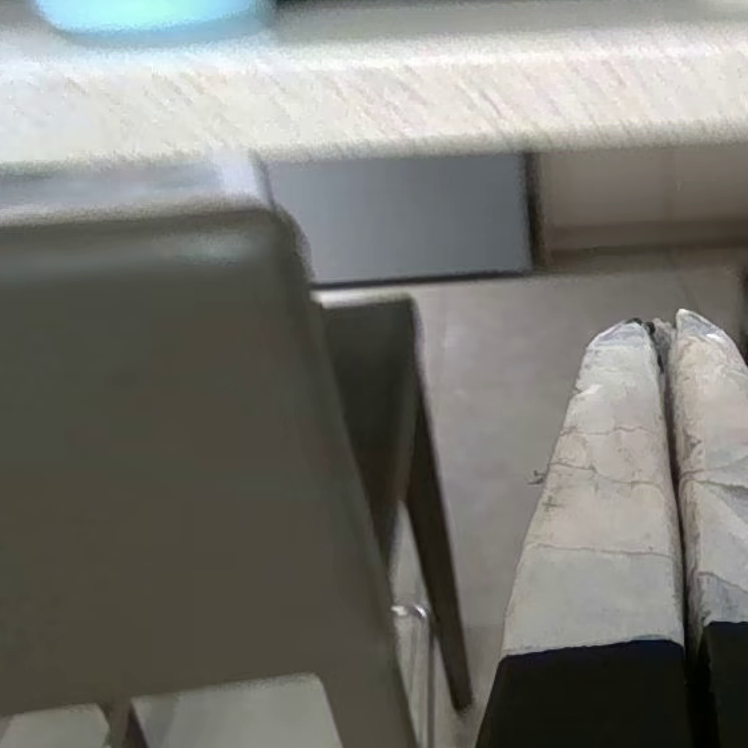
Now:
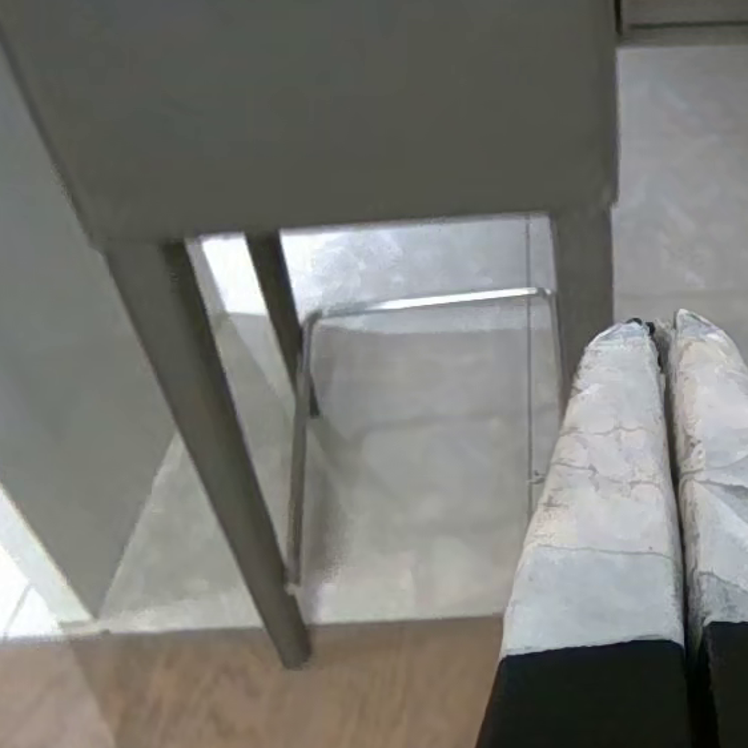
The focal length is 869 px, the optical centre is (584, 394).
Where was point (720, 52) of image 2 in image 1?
[643, 282]
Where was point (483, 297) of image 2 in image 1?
hidden
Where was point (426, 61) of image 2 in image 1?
[95, 531]
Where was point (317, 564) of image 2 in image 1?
out of view
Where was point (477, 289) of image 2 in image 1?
hidden
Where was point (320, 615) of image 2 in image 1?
out of view
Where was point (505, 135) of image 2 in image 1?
[224, 599]
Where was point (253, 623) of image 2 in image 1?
out of view
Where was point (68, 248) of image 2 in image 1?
out of view
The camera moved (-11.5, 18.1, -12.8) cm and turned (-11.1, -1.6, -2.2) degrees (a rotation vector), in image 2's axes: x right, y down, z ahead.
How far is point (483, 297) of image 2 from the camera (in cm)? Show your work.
In image 1: hidden, so can't triangulate
Depth ≈ 137.9 cm
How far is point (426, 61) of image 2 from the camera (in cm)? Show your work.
In image 1: (95, 531)
Lens distortion: small
With the camera's turn undone = (95, 531) rotated by (11.1, 1.6, 2.2) degrees = (129, 343)
Parallax in x = 129 - 426 = -297 px
Pixels from centre = 129 - 584 = -455 px
Depth = (focal length × move right - pixels from centre × move ahead) / parallax = (869 × (-11.5) - (-455) × (-12.8)) / (-297) = (-9993.5 - 5824) / (-297) = -15817.5 / (-297) = 53.3 cm
